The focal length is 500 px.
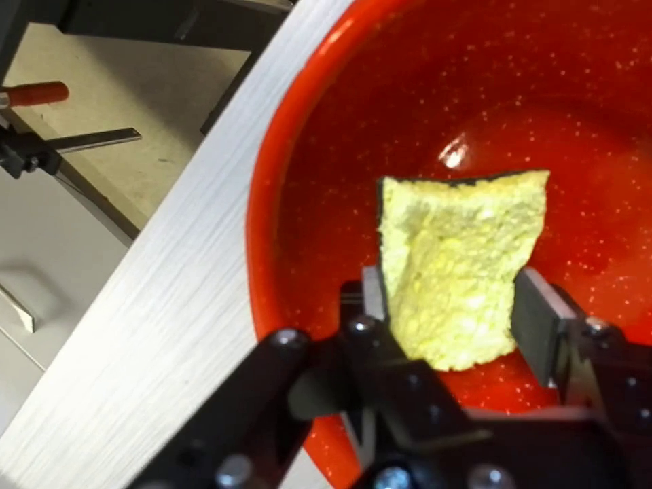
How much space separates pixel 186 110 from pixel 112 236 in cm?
37.5

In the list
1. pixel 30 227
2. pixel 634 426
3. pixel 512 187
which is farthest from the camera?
pixel 30 227

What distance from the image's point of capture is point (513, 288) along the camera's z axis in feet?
0.533

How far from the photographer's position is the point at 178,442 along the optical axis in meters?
0.091

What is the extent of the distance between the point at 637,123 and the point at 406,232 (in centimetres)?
7.8

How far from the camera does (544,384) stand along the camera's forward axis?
138 mm

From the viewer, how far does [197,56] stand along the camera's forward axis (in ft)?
3.912

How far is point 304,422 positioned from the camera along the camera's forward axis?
12.1 cm

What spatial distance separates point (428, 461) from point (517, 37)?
0.382 feet

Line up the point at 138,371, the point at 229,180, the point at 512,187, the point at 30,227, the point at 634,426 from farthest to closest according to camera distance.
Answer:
1. the point at 30,227
2. the point at 138,371
3. the point at 229,180
4. the point at 512,187
5. the point at 634,426

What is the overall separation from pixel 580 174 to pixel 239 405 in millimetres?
127

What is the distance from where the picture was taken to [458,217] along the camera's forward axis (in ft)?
0.492

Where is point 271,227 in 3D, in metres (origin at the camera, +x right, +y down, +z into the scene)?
(-0.016, -0.005, 0.152)

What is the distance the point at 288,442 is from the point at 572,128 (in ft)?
0.409

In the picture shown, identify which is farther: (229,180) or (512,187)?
(229,180)

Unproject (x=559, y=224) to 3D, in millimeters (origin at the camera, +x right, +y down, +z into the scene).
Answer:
(79, -7, 163)

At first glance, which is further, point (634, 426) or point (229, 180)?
point (229, 180)

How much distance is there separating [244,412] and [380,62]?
98 millimetres

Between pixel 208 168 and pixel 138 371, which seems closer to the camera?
pixel 208 168

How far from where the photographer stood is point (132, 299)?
23.5 cm

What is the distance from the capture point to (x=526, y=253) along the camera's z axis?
157mm

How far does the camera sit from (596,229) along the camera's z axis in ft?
0.526

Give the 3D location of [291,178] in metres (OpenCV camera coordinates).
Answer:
(-0.010, -0.020, 0.152)
